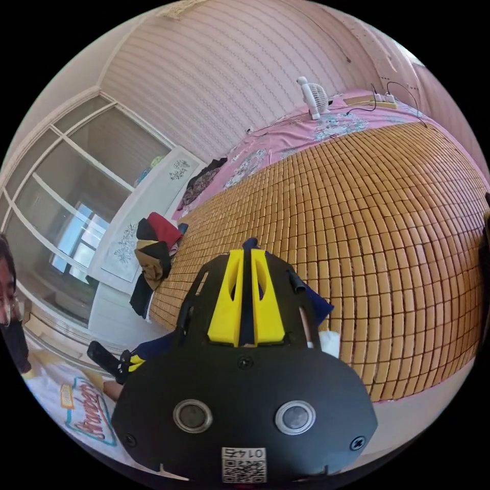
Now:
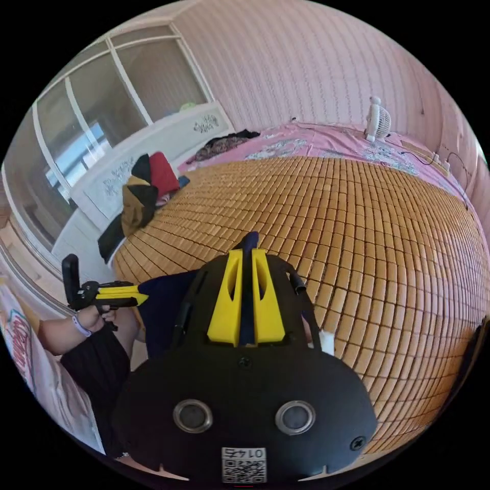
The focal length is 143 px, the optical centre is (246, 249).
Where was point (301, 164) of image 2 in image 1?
[267, 174]
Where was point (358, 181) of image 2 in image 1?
[315, 167]
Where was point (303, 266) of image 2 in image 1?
[290, 256]
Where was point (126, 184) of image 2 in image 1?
[136, 248]
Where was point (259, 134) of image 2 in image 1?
[226, 159]
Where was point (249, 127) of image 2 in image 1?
[216, 156]
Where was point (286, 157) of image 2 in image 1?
[255, 174]
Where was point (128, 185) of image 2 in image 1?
[139, 249]
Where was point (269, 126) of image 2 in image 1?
[231, 148]
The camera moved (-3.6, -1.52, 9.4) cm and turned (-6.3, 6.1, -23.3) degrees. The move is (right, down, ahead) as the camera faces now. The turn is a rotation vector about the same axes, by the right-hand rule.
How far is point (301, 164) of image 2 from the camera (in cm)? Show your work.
Same point in image 1: (267, 174)
Lens distortion: too large to triangulate
Depth ≈ 46.3 cm
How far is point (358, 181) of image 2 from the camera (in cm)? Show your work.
Same point in image 1: (315, 167)
Lens distortion: too large to triangulate
Depth ≈ 31.7 cm
